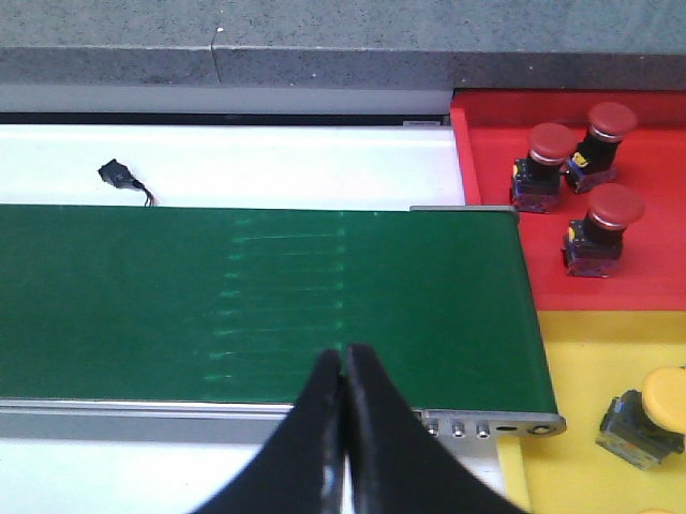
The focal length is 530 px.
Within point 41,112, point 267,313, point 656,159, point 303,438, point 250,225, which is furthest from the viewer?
point 41,112

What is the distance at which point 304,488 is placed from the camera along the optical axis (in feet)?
0.217

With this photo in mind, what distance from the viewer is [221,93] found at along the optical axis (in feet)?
1.738

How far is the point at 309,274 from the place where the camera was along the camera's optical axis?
1.167 feet

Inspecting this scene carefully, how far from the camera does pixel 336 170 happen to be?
51.4cm

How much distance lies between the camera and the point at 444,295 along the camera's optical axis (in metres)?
0.345

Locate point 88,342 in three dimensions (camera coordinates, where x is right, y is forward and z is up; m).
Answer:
(-0.155, 0.327, -0.060)

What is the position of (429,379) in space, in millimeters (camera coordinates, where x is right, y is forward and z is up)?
(53, 311, -79)

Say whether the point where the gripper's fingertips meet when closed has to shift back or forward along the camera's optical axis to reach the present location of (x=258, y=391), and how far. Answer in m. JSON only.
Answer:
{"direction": "forward", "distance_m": 0.190}

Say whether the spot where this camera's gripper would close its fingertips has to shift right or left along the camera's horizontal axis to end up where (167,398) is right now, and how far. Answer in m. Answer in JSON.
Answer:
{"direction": "left", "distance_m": 0.101}

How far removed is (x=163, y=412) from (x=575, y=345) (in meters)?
0.291

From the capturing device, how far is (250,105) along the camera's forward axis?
0.543m

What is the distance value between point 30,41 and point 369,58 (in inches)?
12.03

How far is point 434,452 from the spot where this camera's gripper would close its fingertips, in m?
0.043

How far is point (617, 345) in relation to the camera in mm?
394

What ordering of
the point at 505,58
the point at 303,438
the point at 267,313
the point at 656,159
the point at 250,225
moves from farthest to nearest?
1. the point at 656,159
2. the point at 505,58
3. the point at 250,225
4. the point at 267,313
5. the point at 303,438

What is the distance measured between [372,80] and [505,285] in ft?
0.803

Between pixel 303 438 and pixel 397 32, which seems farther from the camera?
pixel 397 32

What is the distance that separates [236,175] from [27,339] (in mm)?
241

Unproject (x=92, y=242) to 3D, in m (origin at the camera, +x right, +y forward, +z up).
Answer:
(-0.173, 0.373, 0.002)

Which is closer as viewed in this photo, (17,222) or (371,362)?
(371,362)

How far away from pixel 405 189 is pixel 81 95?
1.108ft

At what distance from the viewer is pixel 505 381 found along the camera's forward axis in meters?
0.308

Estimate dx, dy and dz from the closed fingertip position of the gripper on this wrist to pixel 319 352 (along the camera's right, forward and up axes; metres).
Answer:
(-0.015, 0.205, -0.034)

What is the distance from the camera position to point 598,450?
1.143ft

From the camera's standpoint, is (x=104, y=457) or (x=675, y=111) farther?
(x=675, y=111)

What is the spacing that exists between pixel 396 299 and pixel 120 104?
0.376m
